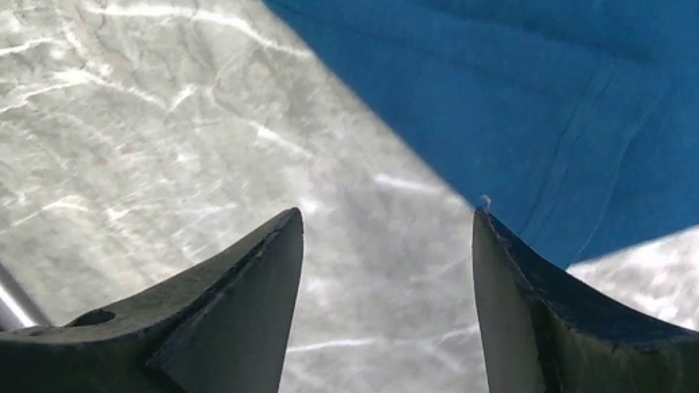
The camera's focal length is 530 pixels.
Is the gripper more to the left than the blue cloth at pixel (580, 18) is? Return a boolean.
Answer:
True
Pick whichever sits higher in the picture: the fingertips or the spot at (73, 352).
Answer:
The fingertips.
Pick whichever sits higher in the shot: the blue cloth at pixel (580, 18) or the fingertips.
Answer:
The blue cloth at pixel (580, 18).
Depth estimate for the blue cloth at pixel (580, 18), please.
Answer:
About 172 millimetres.
